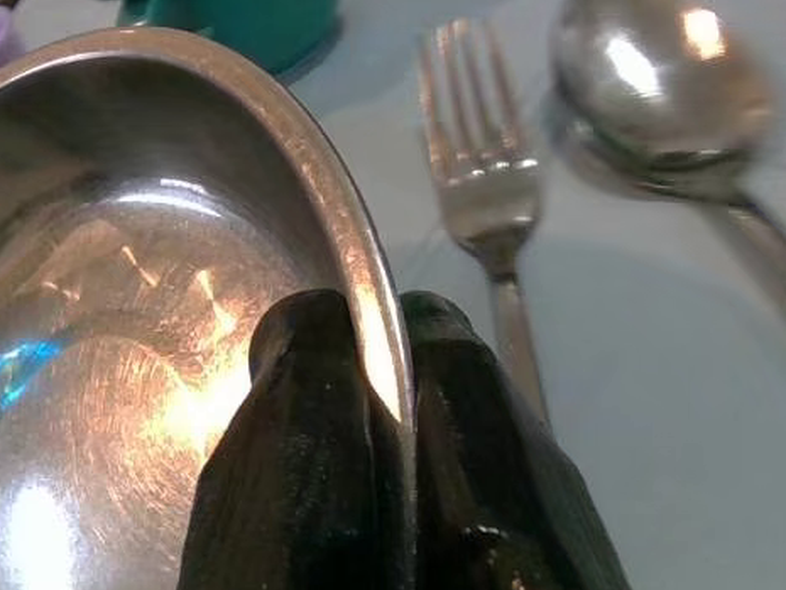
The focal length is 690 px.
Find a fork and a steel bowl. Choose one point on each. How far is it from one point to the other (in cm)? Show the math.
Fork: at (485, 174), depth ~ 15.6 cm
Steel bowl: at (4, 381), depth ~ 16.0 cm
Offset across the image ~ 12.1 cm
Depth offset = 16.0 - 15.6 = 0.4 cm
Straight-line distance = sqrt(offset across the image**2 + depth offset**2) = sqrt(12.1**2 + 0.4**2) = 12.1 cm
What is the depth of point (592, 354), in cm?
12.5
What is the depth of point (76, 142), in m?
0.144
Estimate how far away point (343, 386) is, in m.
0.069
